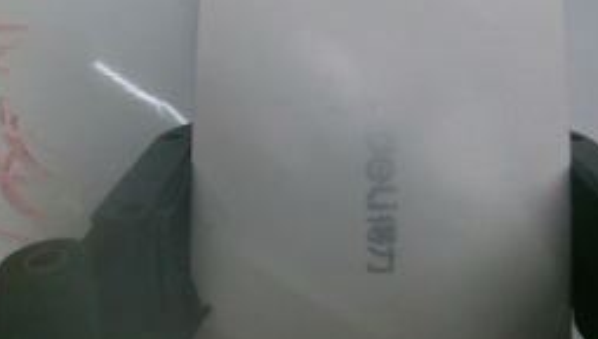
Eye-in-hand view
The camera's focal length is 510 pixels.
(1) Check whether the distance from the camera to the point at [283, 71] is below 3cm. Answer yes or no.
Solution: No
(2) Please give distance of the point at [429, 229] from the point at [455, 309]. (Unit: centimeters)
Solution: 1.3cm
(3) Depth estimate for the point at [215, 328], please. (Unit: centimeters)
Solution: 8.2cm
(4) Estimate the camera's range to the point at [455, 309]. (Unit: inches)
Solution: 3.1in
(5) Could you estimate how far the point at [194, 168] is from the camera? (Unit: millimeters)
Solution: 81mm
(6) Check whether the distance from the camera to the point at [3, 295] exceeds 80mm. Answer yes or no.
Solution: No
